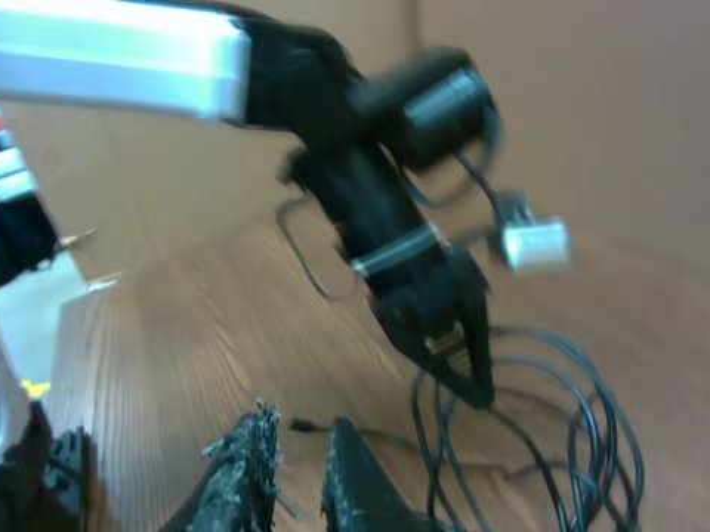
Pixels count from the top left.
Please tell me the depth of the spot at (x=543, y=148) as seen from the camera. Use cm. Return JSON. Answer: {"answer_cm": 78.2}
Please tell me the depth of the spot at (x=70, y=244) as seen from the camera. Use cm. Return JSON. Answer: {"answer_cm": 83.4}
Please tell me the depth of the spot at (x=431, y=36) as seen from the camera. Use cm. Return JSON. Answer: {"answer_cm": 94.3}
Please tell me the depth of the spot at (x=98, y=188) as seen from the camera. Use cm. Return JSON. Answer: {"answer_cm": 81.9}
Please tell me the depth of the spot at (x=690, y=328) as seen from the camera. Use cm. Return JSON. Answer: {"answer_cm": 54.8}
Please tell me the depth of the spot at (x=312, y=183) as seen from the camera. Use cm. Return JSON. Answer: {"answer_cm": 31.0}
